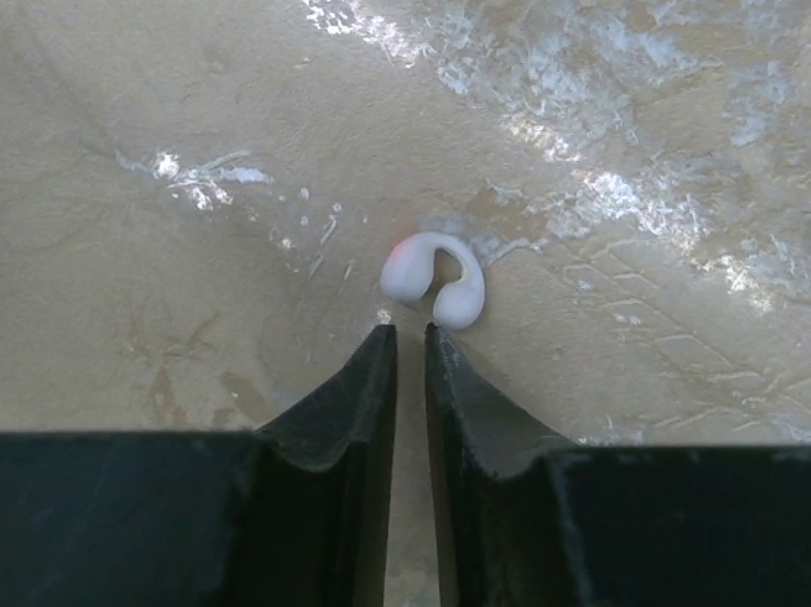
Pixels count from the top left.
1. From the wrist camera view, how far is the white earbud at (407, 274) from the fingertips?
About 17 millimeters from the white earbud at (407, 274).
